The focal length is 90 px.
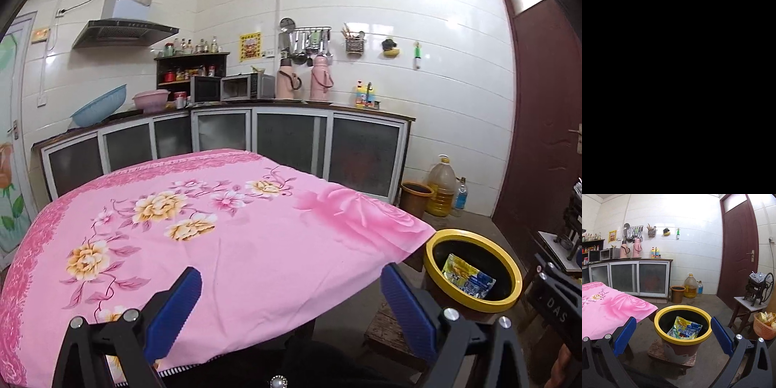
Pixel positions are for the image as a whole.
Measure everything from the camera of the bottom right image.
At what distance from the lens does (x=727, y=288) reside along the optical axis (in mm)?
1714

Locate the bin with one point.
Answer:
(683, 339)

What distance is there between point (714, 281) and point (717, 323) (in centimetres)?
219.6

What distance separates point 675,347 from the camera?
1.067ft

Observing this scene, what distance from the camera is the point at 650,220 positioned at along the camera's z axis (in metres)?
1.509

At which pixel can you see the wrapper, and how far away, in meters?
(685, 329), 0.473 meters

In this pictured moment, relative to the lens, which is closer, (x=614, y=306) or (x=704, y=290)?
(x=614, y=306)

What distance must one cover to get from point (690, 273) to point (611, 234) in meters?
2.223

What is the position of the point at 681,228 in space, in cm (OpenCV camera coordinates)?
(6.2, -134.4, 165.6)

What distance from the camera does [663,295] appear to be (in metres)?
1.516

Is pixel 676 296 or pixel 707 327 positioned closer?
pixel 707 327

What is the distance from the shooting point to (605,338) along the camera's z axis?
2.05 inches

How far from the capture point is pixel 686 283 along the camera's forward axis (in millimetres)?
1886

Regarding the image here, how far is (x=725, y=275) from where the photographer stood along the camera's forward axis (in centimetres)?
180.7

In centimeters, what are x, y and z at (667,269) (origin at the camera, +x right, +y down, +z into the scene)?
(-17.1, -32.4, 137.5)

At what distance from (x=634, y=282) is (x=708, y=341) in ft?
4.564

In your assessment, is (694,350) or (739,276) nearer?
(694,350)

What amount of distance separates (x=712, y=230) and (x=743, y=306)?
6.000 feet

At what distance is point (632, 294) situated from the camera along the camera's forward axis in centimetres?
144.3
